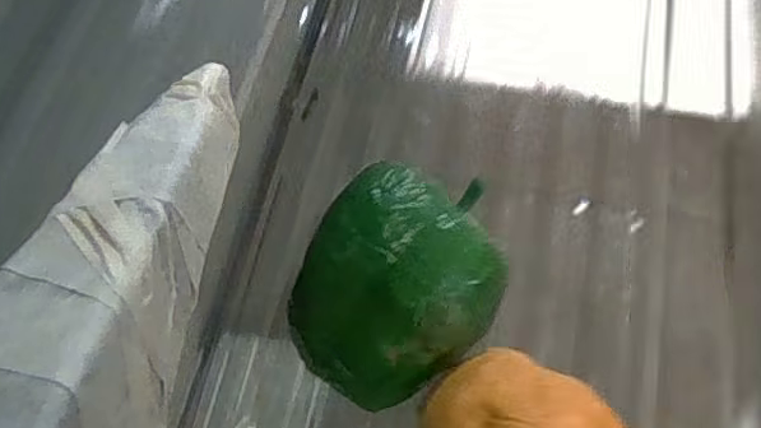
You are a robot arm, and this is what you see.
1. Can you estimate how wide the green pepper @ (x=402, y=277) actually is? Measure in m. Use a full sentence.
Width-wise, the green pepper @ (x=402, y=277) comes in at 0.080 metres.
